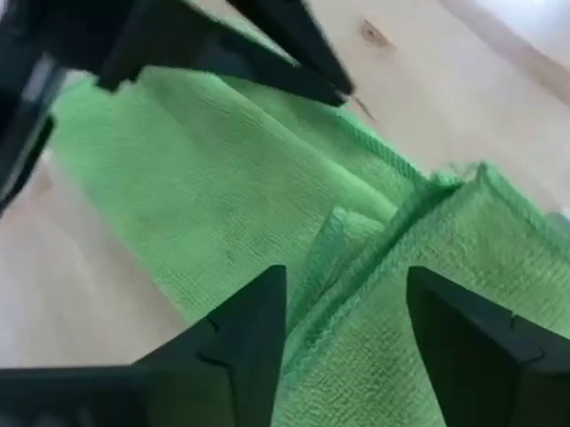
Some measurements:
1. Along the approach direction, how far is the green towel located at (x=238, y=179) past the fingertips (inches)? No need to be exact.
3 in
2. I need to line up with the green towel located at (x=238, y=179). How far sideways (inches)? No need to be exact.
Left: 2 in
